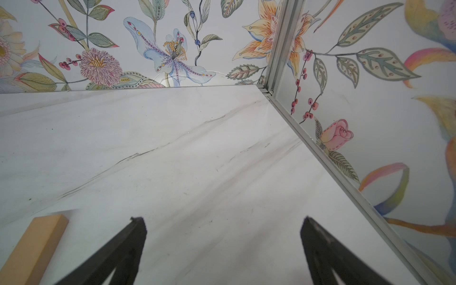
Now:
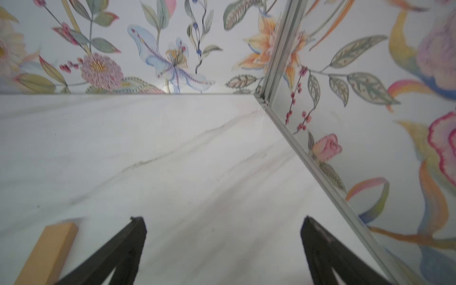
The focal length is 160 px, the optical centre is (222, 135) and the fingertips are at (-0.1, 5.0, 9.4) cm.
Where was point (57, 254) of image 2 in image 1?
[44, 246]
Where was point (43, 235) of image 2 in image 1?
[30, 227]
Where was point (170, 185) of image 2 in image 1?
[167, 176]
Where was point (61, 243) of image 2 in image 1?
[48, 234]
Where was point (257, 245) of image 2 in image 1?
[258, 238]
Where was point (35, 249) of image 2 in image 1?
[21, 241]
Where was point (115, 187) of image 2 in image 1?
[109, 178]
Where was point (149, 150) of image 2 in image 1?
[146, 142]
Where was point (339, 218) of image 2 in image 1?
[353, 210]
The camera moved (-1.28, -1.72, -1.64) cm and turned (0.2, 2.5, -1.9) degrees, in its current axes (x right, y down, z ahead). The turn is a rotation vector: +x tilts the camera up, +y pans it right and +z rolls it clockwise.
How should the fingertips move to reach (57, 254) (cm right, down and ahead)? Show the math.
In image 1: (44, 246)
Lens distortion: small
Corrected for the turn = (44, 246) rotated by (-0.2, -2.5, 1.9) degrees = (23, 246)
Parallax in x = 23 - 57 = -34 px
Pixels from centre = 23 - 222 = -199 px
Depth = (focal length * move right - pixels from centre * move ahead) / parallax = (160 * (-1.28) - (-199) * (-1.64)) / (-34) = (-204.8 - 326.36) / (-34) = -531.16 / (-34) = 15.6 cm
Right of the camera: about -16.2 cm
Down from the camera: about 11.0 cm
From the fingertips = (right, down, depth) - fingertips = (-16.2, 11.0, 15.6) - (-0.1, 5.0, 9.4) = (-16.1, 6.0, 6.2) cm
Between the fingers? no
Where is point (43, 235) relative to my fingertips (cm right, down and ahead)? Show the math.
In image 1: (30, 227)
Lens distortion: small
Corrected for the turn = (30, 227) rotated by (-0.2, -2.5, 1.9) degrees = (8, 226)
Parallax in x = 8 - 43 = -35 px
Pixels from centre = 8 - 222 = -214 px
Depth = (focal length * move right - pixels from centre * move ahead) / parallax = (160 * (-1.28) - (-214) * (-1.64)) / (-35) = (-204.8 - 350.96) / (-35) = -555.76 / (-35) = 15.9 cm
Right of the camera: about -17.9 cm
Down from the camera: about 9.5 cm
From the fingertips = (right, down, depth) - fingertips = (-17.9, 9.5, 15.9) - (-0.1, 5.0, 9.4) = (-17.8, 4.5, 6.5) cm
Between the fingers? no
